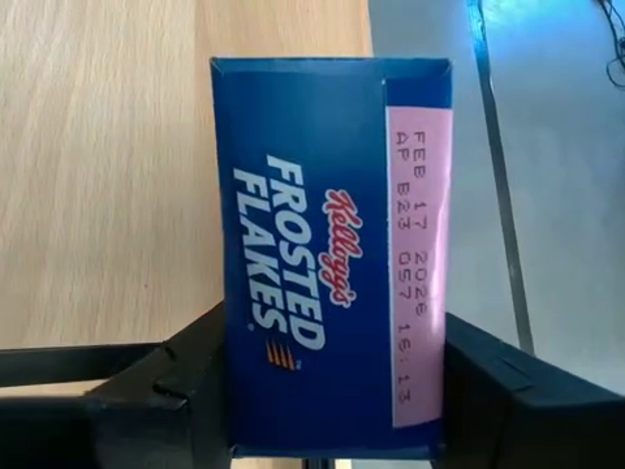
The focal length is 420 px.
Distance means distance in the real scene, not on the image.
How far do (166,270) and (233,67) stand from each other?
0.422 feet

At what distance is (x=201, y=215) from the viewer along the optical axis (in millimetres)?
190

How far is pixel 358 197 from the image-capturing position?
7.0cm

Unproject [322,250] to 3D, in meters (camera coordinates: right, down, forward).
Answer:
(0.001, 0.003, 0.071)

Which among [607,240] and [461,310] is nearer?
[461,310]

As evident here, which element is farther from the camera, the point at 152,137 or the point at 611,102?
the point at 611,102

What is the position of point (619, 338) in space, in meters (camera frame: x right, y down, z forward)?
(1.343, 0.455, 1.930)

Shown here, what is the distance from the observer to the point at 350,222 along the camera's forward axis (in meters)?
0.070

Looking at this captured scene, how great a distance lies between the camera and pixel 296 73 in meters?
0.068

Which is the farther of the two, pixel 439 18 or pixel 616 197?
pixel 616 197

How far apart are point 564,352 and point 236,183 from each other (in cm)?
203.8

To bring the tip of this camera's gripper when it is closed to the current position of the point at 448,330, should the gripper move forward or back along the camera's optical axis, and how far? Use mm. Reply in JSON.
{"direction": "back", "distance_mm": 28}

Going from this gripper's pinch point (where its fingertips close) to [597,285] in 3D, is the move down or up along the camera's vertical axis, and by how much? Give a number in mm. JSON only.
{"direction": "down", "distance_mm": 209}

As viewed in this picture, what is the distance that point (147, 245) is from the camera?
0.178 metres

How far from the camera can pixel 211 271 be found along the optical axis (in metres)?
0.187

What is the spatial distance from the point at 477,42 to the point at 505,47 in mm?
180

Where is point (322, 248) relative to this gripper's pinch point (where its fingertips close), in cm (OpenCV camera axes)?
(-0.2, -1.6, -3.9)

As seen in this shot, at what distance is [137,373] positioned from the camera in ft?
0.207

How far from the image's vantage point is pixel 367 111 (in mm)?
68

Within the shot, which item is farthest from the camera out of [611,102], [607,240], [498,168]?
[611,102]

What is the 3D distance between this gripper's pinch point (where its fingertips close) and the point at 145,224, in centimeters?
10.6

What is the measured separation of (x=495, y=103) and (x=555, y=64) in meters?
0.561

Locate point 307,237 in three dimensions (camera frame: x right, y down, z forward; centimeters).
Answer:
(-0.1, 0.1, 7.0)

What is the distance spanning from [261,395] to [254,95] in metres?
0.051

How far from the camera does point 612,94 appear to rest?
7.731 feet

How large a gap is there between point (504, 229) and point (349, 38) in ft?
5.576

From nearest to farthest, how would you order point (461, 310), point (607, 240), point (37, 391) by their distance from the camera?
point (37, 391) → point (461, 310) → point (607, 240)
